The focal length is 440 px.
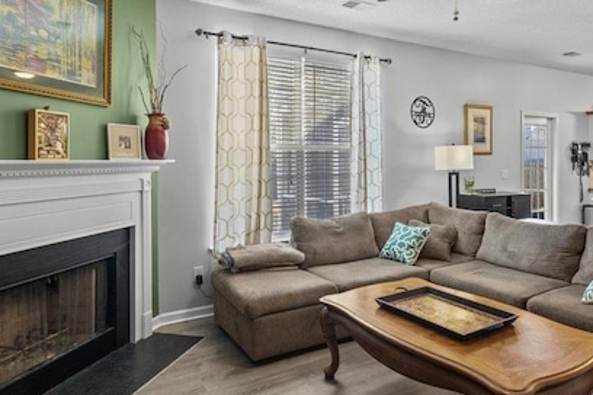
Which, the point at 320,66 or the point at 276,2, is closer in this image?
the point at 276,2

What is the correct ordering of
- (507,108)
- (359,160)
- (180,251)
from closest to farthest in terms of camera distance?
(180,251)
(359,160)
(507,108)

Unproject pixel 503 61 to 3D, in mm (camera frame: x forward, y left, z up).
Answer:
(5876, -2932, 1923)

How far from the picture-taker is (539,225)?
3.59 meters

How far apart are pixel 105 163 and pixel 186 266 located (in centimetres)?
133

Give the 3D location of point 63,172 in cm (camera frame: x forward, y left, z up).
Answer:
(277, 140, 17)

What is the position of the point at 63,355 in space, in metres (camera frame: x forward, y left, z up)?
(2.96, 1.44, -0.97)

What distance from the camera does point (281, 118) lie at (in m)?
4.37

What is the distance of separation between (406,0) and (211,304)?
321 centimetres

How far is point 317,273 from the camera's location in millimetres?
3657

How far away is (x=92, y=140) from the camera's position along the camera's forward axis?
3187mm

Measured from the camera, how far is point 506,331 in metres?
2.18

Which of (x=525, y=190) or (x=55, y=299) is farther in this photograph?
(x=525, y=190)

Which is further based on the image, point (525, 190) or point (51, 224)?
point (525, 190)

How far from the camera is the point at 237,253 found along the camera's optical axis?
3629mm

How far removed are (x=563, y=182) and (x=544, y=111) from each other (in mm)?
1159

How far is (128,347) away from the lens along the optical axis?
3.43 meters

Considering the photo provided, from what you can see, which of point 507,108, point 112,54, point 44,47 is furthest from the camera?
point 507,108

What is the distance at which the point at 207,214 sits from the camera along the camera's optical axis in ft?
13.4

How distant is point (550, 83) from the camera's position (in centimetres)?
635

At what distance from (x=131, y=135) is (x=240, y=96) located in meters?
1.05

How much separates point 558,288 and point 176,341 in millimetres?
2849

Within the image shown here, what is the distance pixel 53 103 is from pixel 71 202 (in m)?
0.63
